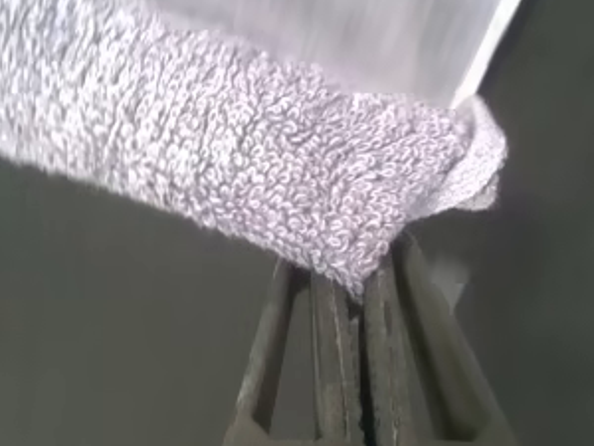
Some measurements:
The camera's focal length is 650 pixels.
Input: Do you think point 521,411 or point 395,76 is closer to the camera?
Output: point 395,76
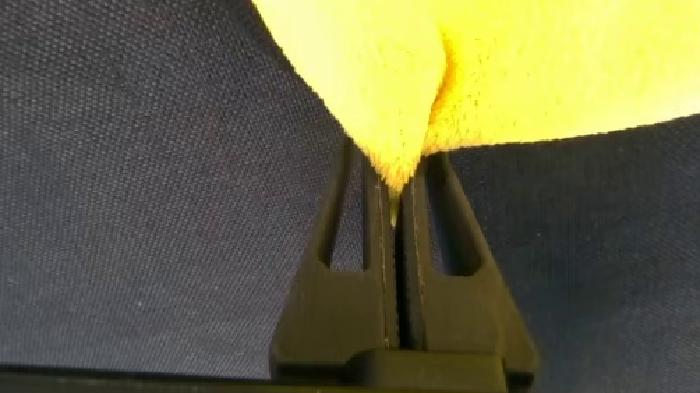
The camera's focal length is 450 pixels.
Input: Do you think point 531,52 or point 538,297 is closer to the camera?
Output: point 531,52
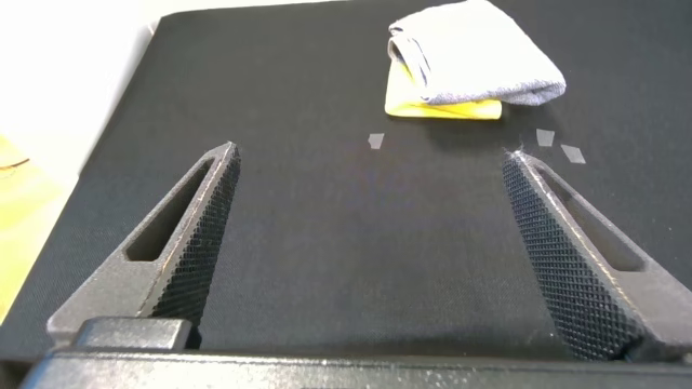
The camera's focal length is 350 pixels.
Input: Do you think point 338,334 or point 469,28 is closer to the camera?
Output: point 338,334
